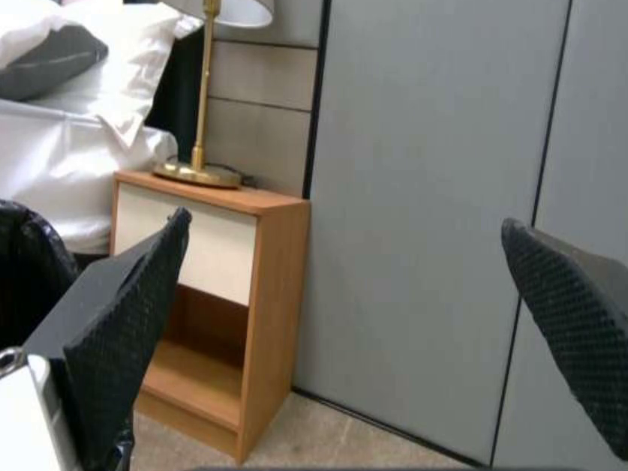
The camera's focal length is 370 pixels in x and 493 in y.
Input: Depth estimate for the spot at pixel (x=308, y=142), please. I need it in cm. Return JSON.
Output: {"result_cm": 95.4}
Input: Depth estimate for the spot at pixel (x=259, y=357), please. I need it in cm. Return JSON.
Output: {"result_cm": 78.5}
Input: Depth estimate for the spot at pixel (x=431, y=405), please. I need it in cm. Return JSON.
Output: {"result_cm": 90.8}
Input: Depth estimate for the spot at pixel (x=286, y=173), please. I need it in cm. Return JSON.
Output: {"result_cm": 98.1}
